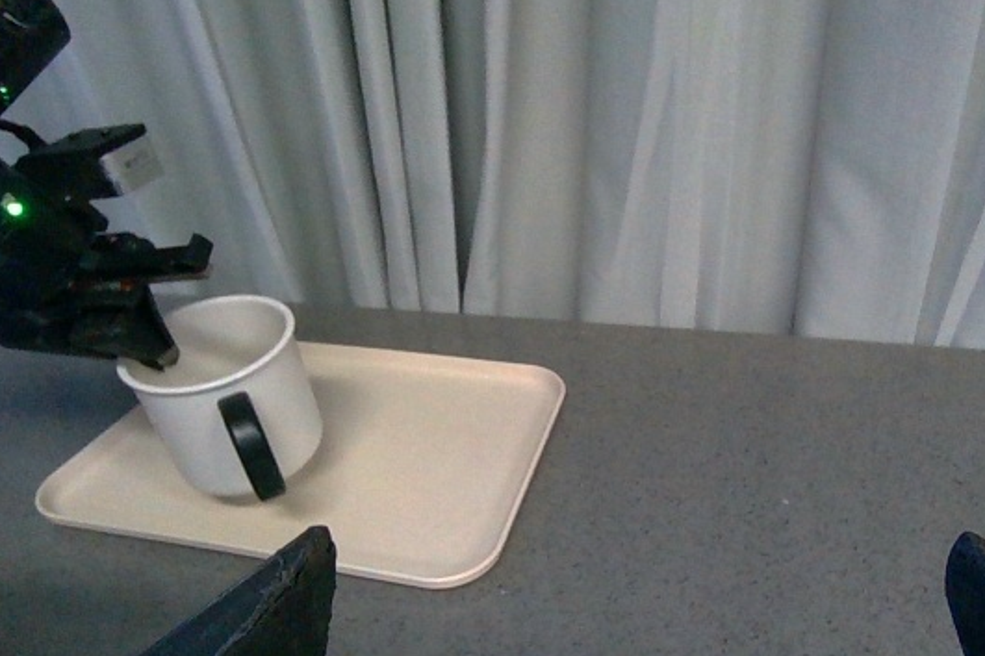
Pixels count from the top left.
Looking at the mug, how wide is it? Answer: 3.5 inches.
